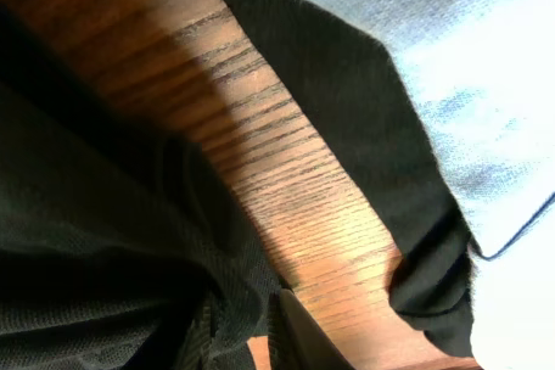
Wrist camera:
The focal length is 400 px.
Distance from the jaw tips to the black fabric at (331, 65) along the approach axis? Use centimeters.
I'd say 0.9 cm.
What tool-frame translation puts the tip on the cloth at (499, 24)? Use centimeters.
The move is 4.0 cm right, 6.6 cm up and 0.9 cm back.
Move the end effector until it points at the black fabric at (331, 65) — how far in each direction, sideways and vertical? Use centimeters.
Shift it 1.9 cm right and 5.6 cm up.
